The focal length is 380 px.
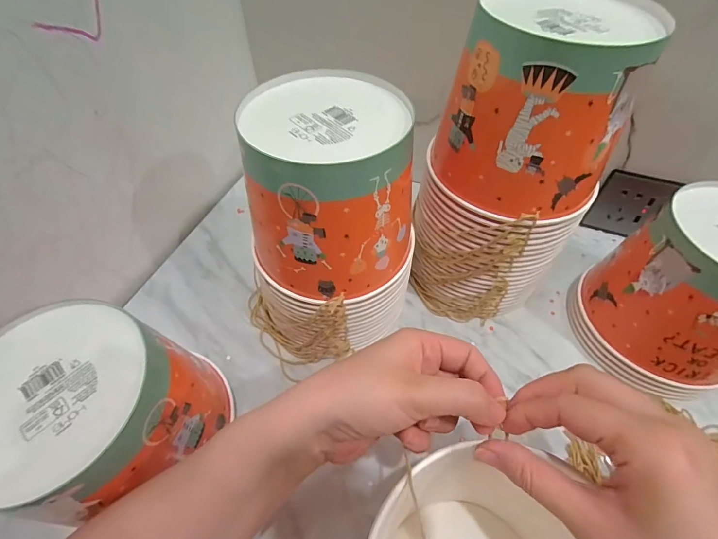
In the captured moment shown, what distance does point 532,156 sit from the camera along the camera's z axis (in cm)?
28.3

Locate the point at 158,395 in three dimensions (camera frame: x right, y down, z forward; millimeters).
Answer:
(-137, 86, 256)

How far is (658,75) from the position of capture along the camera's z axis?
0.383m

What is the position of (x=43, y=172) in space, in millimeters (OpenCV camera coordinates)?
(-272, -84, 323)

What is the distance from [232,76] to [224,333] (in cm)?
34.3

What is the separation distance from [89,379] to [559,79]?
37.2 centimetres

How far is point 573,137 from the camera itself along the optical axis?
269mm

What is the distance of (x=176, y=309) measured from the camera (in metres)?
0.440

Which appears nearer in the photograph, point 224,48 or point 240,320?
point 240,320

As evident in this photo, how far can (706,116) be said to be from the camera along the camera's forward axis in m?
0.396

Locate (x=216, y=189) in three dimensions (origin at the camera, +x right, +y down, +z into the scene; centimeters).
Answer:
(-20.3, -11.3, 53.5)

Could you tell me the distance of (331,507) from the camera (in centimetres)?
32.6

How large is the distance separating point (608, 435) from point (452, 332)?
0.838 feet

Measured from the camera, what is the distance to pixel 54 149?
0.323 meters

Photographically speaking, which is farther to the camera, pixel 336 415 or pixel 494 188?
pixel 494 188

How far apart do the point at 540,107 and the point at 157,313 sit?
1.421ft

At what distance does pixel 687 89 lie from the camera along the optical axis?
386 millimetres

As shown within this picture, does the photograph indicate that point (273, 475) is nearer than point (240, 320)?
Yes

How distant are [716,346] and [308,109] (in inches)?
15.72

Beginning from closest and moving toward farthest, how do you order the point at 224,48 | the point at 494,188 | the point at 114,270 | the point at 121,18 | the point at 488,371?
the point at 488,371 → the point at 494,188 → the point at 121,18 → the point at 114,270 → the point at 224,48

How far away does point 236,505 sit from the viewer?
213 mm

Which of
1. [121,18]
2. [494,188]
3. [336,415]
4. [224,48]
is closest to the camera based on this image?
[336,415]

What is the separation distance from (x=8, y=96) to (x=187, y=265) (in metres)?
0.239
